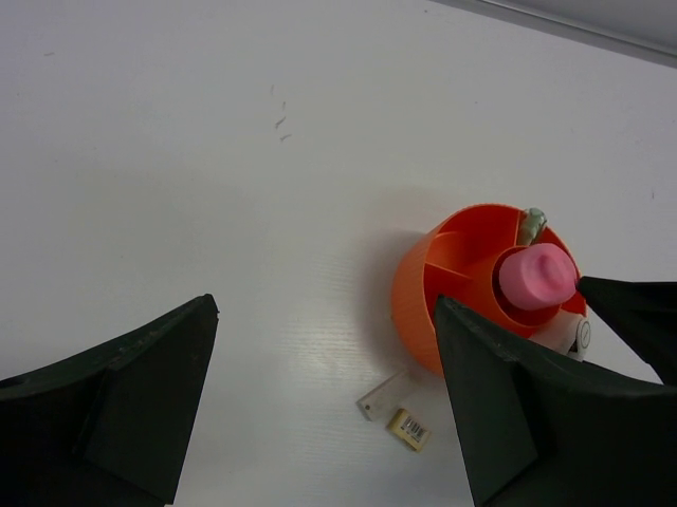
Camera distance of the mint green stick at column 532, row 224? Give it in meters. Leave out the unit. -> 0.346
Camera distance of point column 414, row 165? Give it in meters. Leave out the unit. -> 0.449
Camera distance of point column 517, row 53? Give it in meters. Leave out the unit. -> 0.530
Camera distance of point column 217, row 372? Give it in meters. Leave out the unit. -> 0.348
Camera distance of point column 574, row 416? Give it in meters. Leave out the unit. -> 0.061
